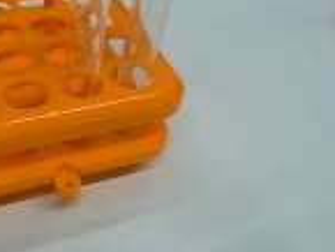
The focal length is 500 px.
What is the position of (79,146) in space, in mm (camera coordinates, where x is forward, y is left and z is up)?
(209, 37, -9)

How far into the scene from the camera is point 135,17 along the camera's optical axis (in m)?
0.191

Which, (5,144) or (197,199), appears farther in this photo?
(197,199)

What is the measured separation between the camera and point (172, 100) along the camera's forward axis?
211 mm

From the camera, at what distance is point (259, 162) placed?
25.7 centimetres

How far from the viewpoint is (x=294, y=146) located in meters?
0.269

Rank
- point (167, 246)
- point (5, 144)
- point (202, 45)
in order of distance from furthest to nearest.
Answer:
point (202, 45)
point (167, 246)
point (5, 144)

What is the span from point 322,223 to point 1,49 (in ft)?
0.531

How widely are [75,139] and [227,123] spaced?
96 millimetres

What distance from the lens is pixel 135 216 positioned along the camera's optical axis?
0.723ft

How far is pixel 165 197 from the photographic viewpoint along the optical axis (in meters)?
0.230

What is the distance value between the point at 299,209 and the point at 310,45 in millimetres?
142

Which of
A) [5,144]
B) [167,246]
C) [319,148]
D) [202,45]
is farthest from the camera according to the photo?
[202,45]

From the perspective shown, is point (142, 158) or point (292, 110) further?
point (292, 110)

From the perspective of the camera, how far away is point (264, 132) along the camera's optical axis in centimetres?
27.3

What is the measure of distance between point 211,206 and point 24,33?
11.6 centimetres

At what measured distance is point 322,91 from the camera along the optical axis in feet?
1.012

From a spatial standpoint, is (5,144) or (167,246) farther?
(167,246)

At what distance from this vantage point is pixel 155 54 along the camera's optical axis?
0.670 ft

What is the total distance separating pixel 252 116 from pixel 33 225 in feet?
0.438

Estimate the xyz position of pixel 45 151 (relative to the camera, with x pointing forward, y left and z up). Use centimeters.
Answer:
(20.3, 5.0, -1.0)

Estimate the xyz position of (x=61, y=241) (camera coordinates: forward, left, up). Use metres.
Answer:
(0.204, 0.044, -0.047)

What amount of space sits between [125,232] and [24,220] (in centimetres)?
4.3
